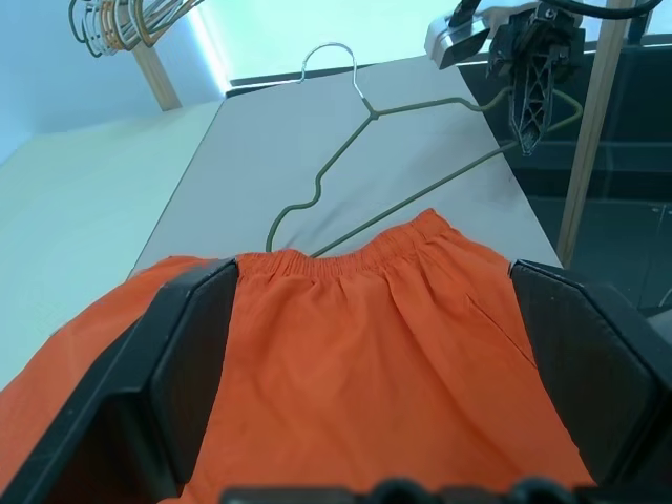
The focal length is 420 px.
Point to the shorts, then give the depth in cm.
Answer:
(368,347), 26.2 cm

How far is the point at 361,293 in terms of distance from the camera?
0.959 feet

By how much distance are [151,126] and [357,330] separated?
61.0 cm

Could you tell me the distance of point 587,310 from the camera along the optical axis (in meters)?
0.075

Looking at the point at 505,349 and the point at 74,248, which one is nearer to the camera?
the point at 505,349

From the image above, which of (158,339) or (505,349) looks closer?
(158,339)

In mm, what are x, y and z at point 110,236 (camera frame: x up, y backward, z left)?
(13, -469, 257)

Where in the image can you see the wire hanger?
[390,167]

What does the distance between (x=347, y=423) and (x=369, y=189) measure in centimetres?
25.9

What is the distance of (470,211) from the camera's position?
0.371 metres

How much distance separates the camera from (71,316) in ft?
1.247

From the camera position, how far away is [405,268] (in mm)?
305

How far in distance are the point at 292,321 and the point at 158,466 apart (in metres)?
0.224

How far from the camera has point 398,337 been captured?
0.265 meters

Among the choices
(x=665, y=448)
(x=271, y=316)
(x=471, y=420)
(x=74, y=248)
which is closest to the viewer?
(x=665, y=448)

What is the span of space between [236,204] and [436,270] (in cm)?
25.8

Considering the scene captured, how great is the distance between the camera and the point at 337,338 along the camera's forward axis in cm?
27.1

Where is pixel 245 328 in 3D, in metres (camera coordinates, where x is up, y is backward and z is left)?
(-0.056, -0.292, 0.064)

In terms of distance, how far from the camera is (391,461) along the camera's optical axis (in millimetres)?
215
